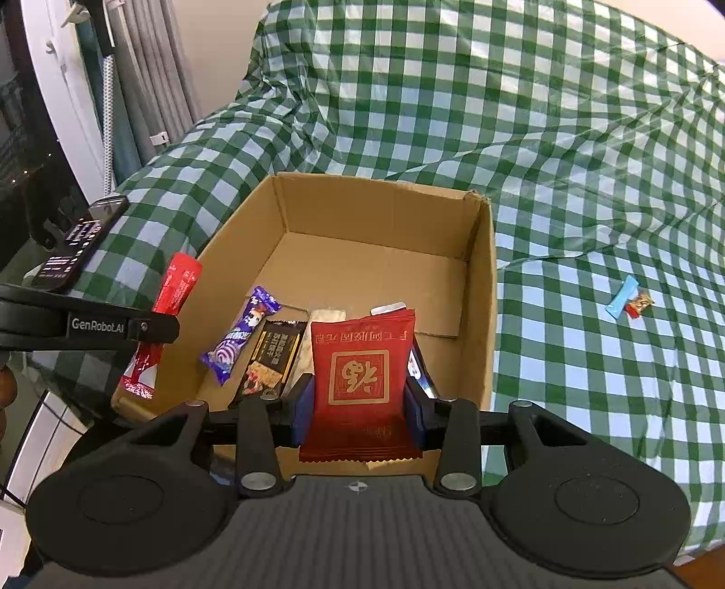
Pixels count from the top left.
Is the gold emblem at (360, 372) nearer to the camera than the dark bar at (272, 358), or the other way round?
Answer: The gold emblem.
